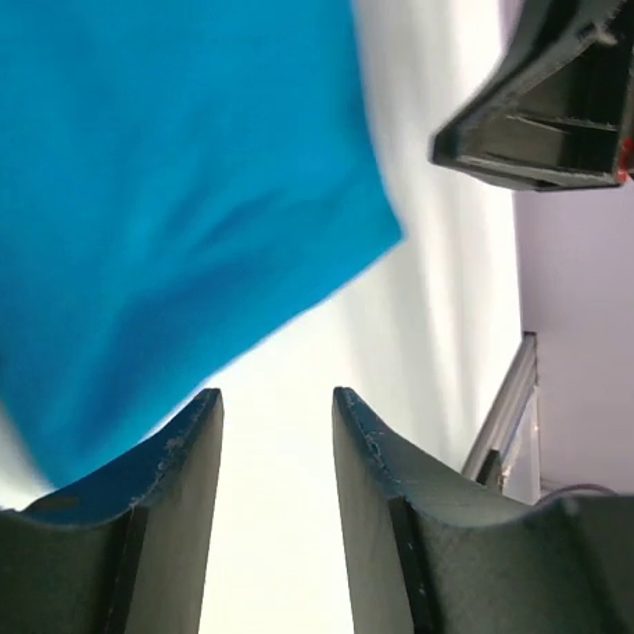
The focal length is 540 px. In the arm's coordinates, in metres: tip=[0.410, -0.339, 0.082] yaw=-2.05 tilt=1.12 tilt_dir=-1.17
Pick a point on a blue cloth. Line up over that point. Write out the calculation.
Blue cloth: at (124, 186)
Going straight down, the gripper lands at: (126, 377)
Error right in the picture ≈ 0.002 m
Error up in the picture ≈ 0.065 m
Picture right, in the arm's axes = (cos(yaw), sin(yaw)) = (cos(-2.05), sin(-2.05)) = (-0.461, -0.887)
Picture up, in the arm's axes = (-sin(yaw), cos(yaw)) = (0.887, -0.461)
Move = error right * picture right + error up * picture up = 0.002 * (-0.461, -0.887) + 0.065 * (0.887, -0.461) = (0.057, -0.032) m
Target = tip + move = (0.410, -0.339) + (0.057, -0.032) = (0.467, -0.371) m
Length of the move = sqrt(0.057^2 + (-0.032)^2) = 0.065 m
Lined up before moving (within 0.02 m)? 0.065 >= 0.02, so no
